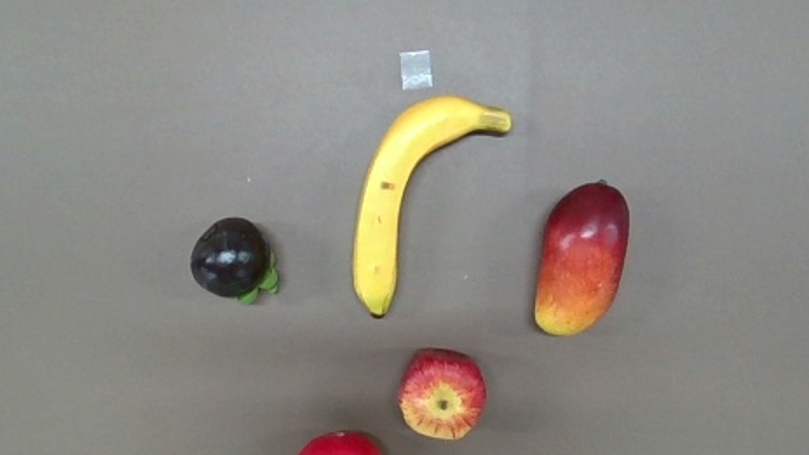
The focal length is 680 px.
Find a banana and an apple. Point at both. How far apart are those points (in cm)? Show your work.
Banana: at (436, 121), depth ~ 51.6 cm
Apple: at (443, 386), depth ~ 50.3 cm
Gap across the image ~ 19.9 cm
Depth gap = 51.6 - 50.3 = 1.3 cm
Straight-line distance = sqrt(gap across the image**2 + depth gap**2) = sqrt(19.9**2 + 1.3**2) = 19.9 cm
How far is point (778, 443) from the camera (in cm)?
55.8
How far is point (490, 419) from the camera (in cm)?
56.5
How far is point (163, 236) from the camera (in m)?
0.562
